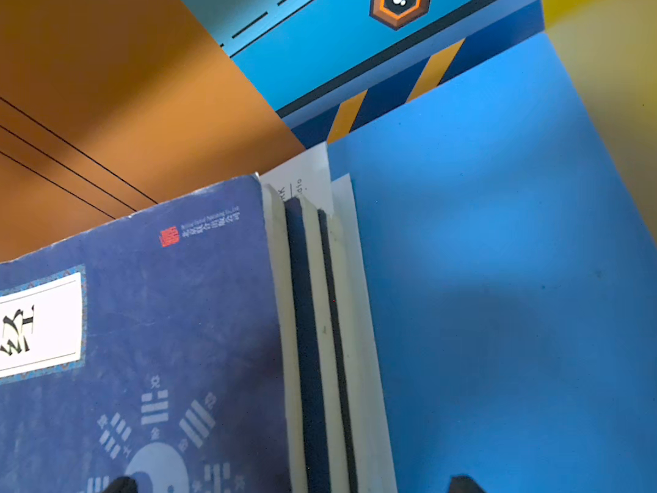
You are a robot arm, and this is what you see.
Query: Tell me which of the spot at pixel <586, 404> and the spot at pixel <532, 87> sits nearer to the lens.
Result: spot at pixel <586, 404>
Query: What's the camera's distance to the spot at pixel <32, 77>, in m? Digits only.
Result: 0.340
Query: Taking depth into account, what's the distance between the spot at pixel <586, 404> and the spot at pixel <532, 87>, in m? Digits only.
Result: 0.115
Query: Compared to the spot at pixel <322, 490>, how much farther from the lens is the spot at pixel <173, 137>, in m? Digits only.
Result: 0.300
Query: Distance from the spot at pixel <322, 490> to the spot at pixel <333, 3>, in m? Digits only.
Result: 0.302
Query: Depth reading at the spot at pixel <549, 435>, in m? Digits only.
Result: 0.127
